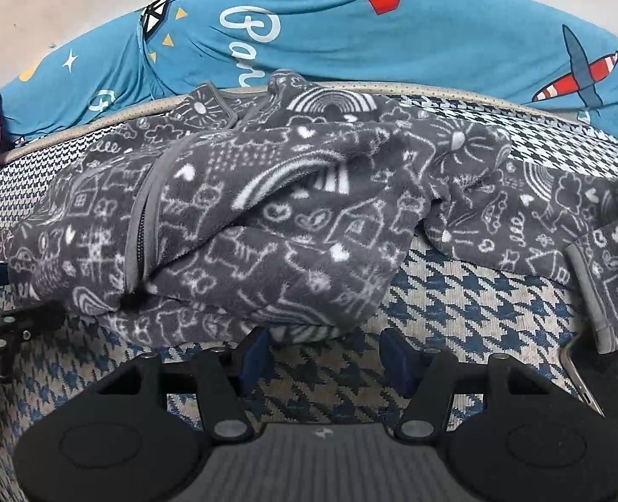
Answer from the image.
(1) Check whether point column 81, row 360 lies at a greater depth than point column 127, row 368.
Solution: Yes
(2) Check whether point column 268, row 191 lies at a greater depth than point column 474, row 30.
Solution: No
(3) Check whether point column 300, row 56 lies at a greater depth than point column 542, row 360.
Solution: Yes
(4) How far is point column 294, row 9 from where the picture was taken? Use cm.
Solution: 30.8 centimetres
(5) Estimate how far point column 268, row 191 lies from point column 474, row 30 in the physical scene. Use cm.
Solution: 36.3 centimetres
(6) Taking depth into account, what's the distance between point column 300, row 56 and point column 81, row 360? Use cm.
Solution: 39.0 centimetres
